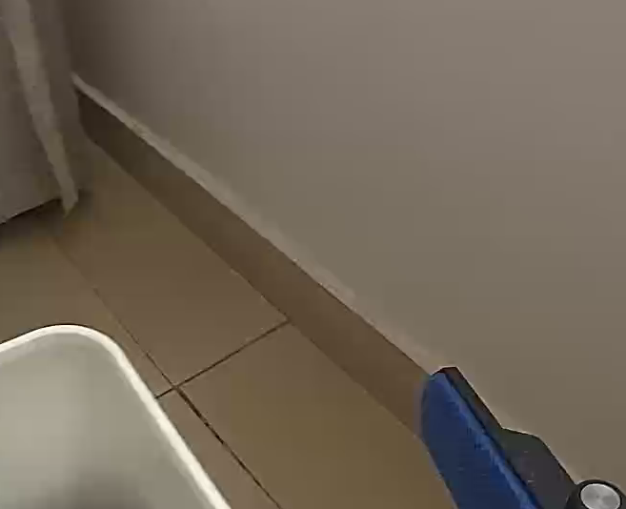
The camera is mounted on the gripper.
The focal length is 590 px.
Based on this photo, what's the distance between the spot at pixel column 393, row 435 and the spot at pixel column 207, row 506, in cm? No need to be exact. 38
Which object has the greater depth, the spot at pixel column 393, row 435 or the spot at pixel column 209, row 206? spot at pixel column 209, row 206
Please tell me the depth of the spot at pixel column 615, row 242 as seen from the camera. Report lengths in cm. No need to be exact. 38
